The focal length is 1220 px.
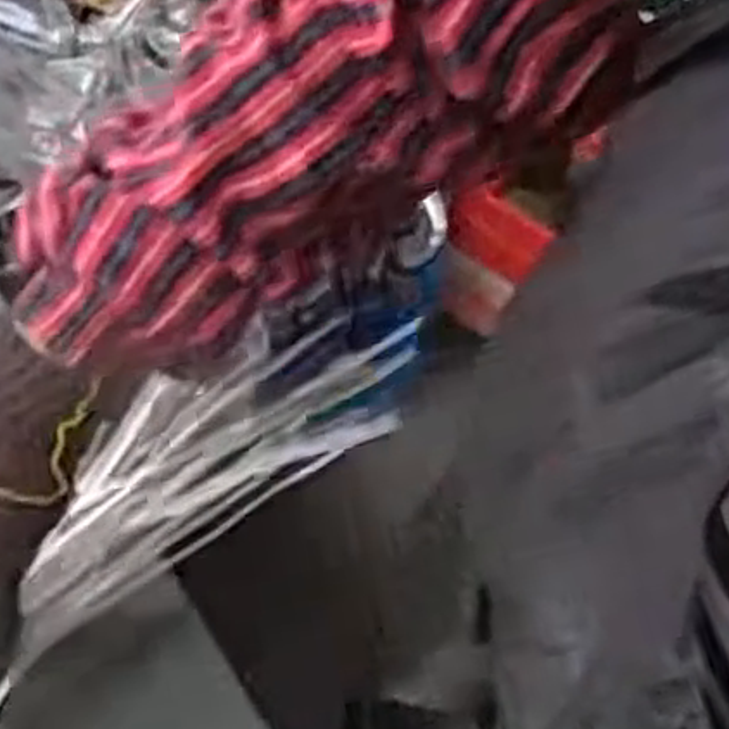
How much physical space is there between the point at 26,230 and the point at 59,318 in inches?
1.36

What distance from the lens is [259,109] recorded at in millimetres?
392

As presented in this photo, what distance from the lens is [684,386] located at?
0.781 feet

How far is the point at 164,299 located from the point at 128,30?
784 mm

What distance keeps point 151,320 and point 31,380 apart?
4.5cm

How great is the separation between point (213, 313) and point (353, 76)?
0.093m

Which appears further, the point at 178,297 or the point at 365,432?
the point at 365,432

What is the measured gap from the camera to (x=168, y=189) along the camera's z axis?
1.302ft

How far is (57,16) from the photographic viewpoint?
1125mm

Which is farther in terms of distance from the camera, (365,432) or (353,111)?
(365,432)

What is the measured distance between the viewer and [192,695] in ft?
1.826

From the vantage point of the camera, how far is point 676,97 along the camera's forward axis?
0.870 ft

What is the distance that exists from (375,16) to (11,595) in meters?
0.227

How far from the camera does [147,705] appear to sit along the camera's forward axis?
55.2cm

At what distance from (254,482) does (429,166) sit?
0.595 ft

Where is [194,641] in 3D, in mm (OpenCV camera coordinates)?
(-79, 127, 558)

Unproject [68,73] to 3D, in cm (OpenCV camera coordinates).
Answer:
(-26.6, -26.2, 106.3)

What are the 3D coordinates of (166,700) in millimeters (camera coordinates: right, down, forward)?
(-91, 153, 554)

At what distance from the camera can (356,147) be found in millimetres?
409

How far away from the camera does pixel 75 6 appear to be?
44.40 inches
